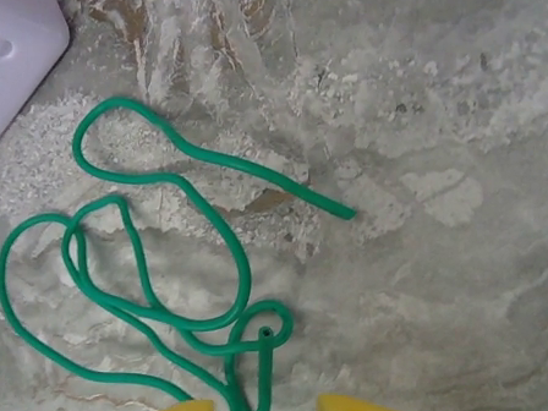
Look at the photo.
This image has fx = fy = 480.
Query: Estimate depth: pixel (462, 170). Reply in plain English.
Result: 4.0 inches.
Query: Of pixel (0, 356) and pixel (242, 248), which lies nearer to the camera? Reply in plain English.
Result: Closer: pixel (242, 248)
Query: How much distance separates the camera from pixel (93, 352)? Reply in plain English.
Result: Estimated at 6.2 inches.
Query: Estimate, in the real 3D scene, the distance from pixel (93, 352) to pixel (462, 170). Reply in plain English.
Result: Approximately 5.1 inches.
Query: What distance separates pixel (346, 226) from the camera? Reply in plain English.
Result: Looks like 4.5 inches.
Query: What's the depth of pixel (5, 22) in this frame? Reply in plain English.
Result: Its depth is about 5.9 inches.
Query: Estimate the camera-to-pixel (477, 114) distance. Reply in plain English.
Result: It's about 4.0 inches away.
